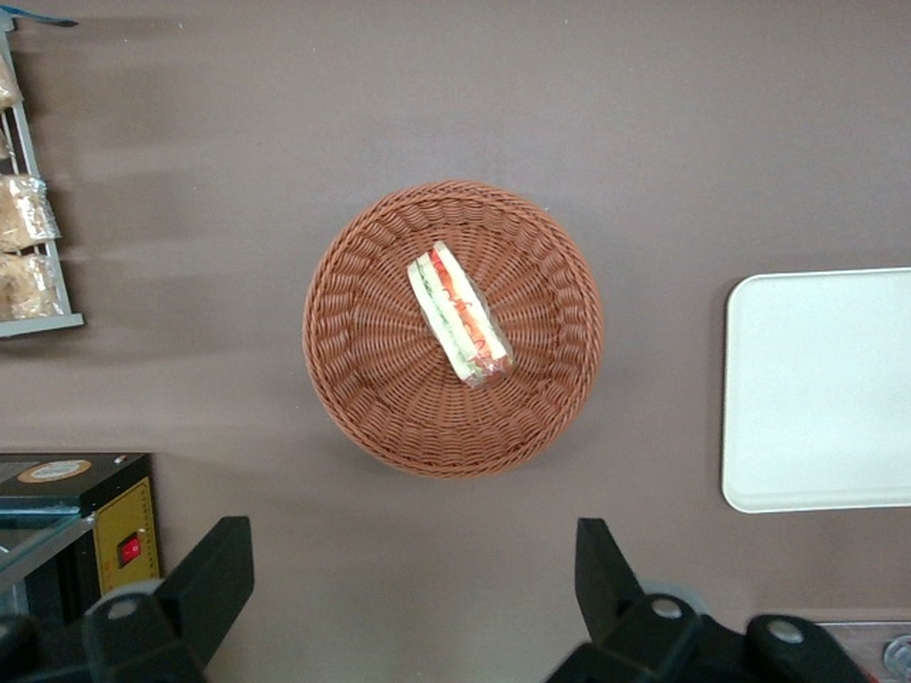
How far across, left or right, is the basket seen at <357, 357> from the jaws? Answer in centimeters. left: 9 cm
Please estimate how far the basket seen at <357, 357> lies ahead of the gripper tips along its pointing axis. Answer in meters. 0.43 m
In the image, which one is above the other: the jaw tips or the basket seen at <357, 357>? the basket seen at <357, 357>
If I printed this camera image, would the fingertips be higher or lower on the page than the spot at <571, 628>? higher
